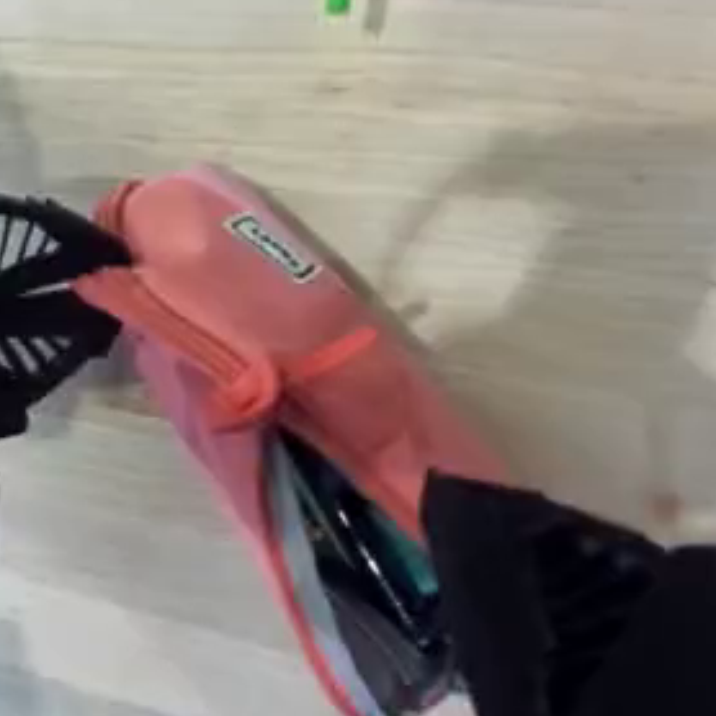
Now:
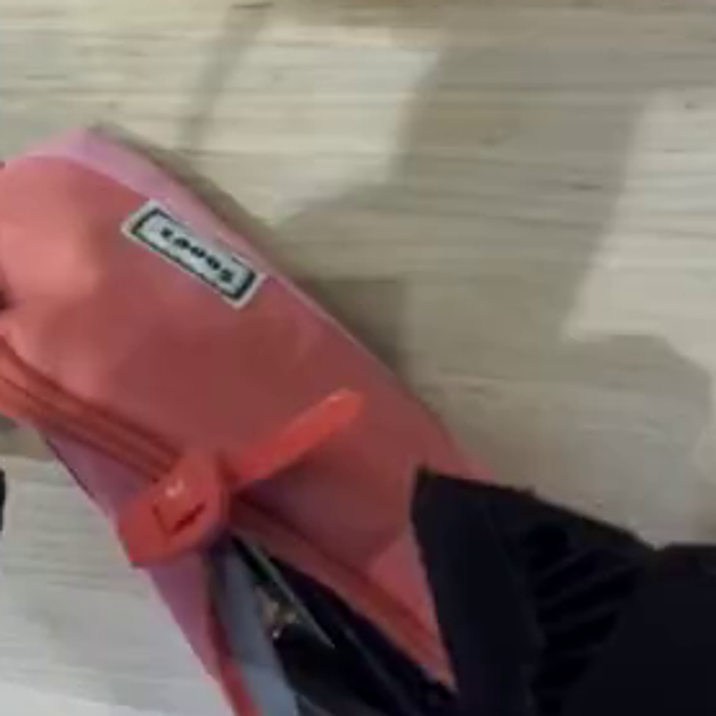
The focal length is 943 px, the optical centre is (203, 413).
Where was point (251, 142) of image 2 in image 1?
[321, 184]
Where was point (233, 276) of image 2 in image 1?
[299, 264]
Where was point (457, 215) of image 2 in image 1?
[467, 246]
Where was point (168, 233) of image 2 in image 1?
[256, 231]
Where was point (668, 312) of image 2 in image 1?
[619, 328]
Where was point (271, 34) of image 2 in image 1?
[343, 110]
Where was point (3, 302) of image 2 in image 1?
[140, 259]
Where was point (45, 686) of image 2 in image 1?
[118, 602]
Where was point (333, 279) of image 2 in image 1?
[373, 288]
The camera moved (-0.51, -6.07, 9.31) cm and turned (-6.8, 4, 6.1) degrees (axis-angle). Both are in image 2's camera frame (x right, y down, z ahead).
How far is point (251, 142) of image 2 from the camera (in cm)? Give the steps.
Match in image 1: (321, 184)
Lens distortion: small
With the camera's turn undone = (321, 184) rotated by (6.8, -4, -6.1) degrees = (226, 55)
Disparity in y = 55 - 142 = -87 px
Pixels from centre = 55 - 413 = -358 px
Depth = (focal length * move down - pixels from centre * move ahead) / disparity = (943 * (-6.07) - (-358) * 9.31) / (-87) = (-5724.01 - (-3332.98)) / (-87) = -2391.03 / (-87) = 27.5 cm
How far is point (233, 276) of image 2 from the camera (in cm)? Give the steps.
Match in image 1: (299, 264)
Lens distortion: small
With the camera's turn undone = (299, 264) rotated by (6.8, -4, -6.1) degrees = (212, 141)
Disparity in y = 141 - 276 = -135 px
Pixels from centre = 141 - 413 = -272 px
Depth = (focal length * move down - pixels from centre * move ahead) / disparity = (943 * (-6.07) - (-272) * 9.31) / (-135) = (-5724.01 - (-2532.32)) / (-135) = -3191.69 / (-135) = 23.6 cm
